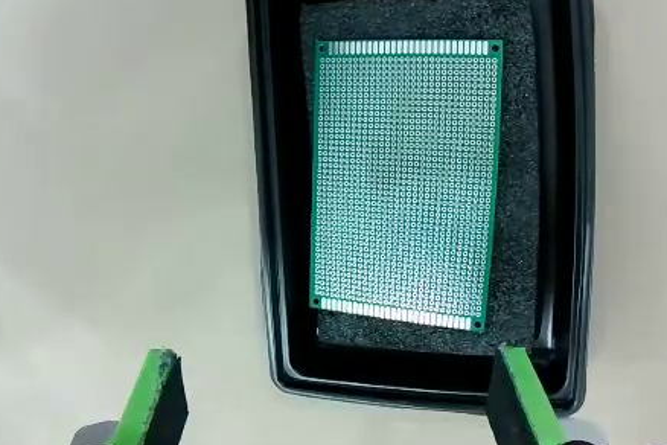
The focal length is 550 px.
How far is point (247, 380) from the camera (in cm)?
28.9
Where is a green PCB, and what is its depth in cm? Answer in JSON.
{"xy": [407, 110], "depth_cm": 23.1}
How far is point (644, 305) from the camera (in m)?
0.213
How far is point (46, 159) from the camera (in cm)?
31.7
